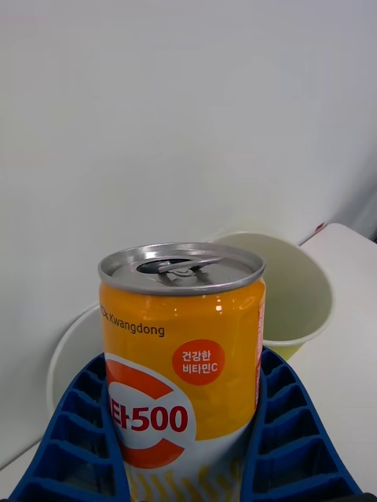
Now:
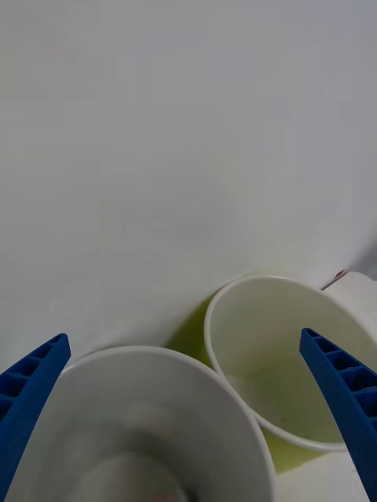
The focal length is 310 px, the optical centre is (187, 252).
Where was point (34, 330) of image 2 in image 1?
[67, 280]
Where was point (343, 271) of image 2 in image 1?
[323, 224]
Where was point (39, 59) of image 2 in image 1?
[53, 112]
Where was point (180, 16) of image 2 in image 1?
[134, 65]
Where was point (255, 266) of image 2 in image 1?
[229, 224]
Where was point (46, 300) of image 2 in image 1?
[73, 259]
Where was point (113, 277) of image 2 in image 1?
[115, 240]
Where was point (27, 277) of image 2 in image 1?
[59, 243]
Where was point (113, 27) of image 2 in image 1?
[93, 83]
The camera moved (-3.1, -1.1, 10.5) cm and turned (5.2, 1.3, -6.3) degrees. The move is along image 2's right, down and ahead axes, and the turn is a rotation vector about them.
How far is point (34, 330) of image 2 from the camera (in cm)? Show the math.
Match in image 1: (67, 280)
Lens distortion: small
Corrected for the turn = (67, 280) rotated by (-5.2, -1.3, 6.3) degrees = (54, 295)
Parallax in y = 295 − 330 = -35 px
Pixels from centre = 295 − 252 = 43 px
Depth = (focal length × move down − pixels from centre × move ahead) ÷ parallax = (310 × (-1.1) − 43 × 10.5) ÷ (-35) = (-341 − 451.5) ÷ (-35) = -792.5 ÷ (-35) = 22.6 cm
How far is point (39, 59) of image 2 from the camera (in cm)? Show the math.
Match in image 1: (53, 112)
Lens distortion: small
Corrected for the turn = (53, 112) rotated by (-5.2, -1.3, 6.3) degrees = (64, 130)
Parallax in y = 130 − 59 = 71 px
Pixels from centre = 130 − 252 = -122 px
Depth = (focal length × move down − pixels from centre × move ahead) ÷ parallax = (310 × (-1.1) − (-122) × 10.5) ÷ 71 = (-341 − (-1281)) ÷ 71 = 940 ÷ 71 = 13.2 cm
